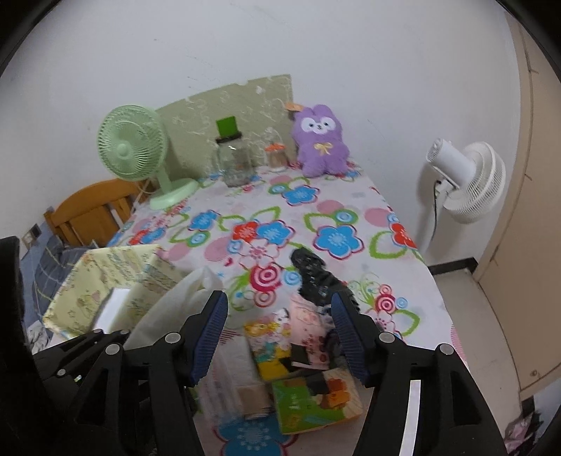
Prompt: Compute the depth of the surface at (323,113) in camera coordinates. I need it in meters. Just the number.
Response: 0.514

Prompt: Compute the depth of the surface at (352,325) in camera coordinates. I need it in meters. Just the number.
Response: 0.086

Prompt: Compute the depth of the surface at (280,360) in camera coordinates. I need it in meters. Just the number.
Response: 0.181

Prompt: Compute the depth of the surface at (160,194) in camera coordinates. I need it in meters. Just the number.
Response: 0.595

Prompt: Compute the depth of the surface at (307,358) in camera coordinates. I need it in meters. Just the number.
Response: 0.176

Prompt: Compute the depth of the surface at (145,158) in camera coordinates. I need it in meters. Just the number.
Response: 0.428

